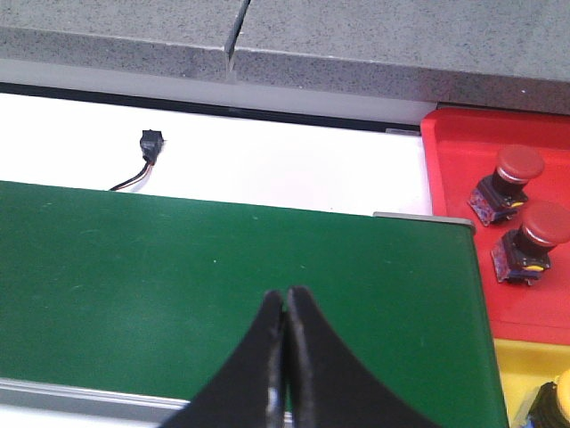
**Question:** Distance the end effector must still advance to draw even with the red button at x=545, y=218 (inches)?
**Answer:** 8.3

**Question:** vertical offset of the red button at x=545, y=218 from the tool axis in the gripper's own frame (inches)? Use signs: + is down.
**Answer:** 2.2

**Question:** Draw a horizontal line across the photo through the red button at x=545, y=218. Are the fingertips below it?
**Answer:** yes

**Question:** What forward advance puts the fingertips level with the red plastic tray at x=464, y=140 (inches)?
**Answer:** 14.9

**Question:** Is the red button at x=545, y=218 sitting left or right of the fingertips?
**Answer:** right

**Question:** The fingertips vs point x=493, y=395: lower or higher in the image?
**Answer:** higher

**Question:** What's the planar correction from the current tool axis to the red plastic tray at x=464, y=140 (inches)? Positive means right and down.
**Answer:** 7.6, 1.3

